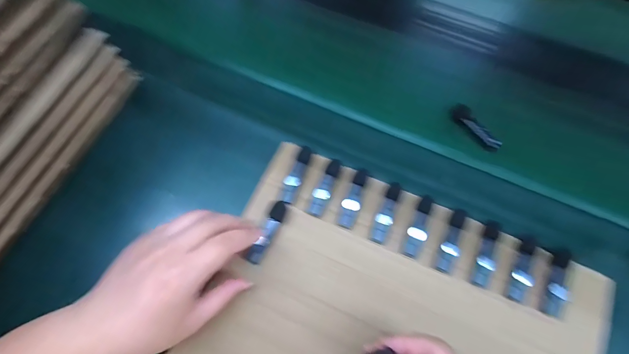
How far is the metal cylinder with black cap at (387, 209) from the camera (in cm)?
33.3
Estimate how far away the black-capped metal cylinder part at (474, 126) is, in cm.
37.9
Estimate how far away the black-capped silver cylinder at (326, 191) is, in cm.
34.2
